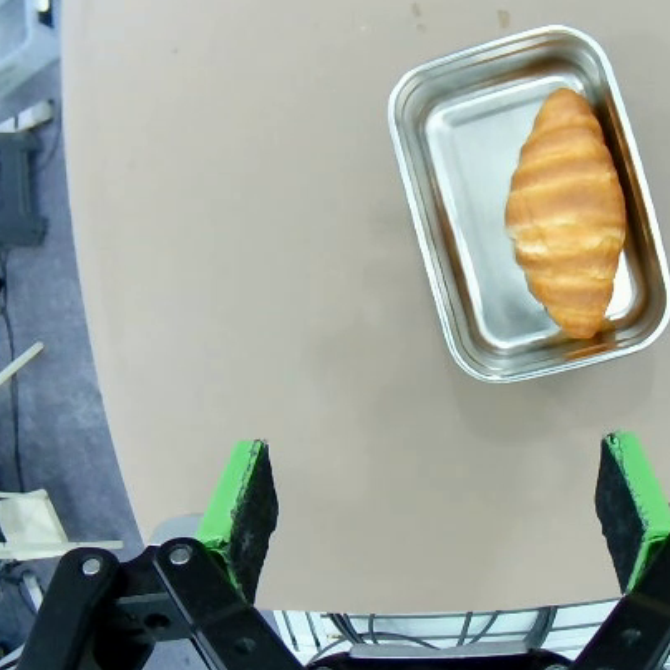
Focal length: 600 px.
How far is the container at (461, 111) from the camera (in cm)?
34.0
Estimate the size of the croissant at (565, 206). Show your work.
Physical span ≈ 14.6 cm
Edges: (565, 90), (565, 334)
Span in pixels = 334 - 90 = 244 px
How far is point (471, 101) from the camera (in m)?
0.368
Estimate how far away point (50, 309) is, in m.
1.538
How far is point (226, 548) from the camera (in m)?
0.098
